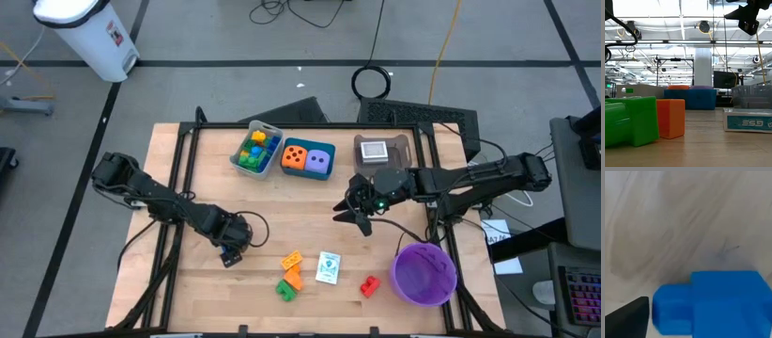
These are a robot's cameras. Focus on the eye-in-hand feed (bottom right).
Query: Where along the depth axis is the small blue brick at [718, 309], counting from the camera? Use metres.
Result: 0.095 m.
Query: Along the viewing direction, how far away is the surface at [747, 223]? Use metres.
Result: 0.114 m.
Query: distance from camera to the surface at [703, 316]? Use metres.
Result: 0.097 m.
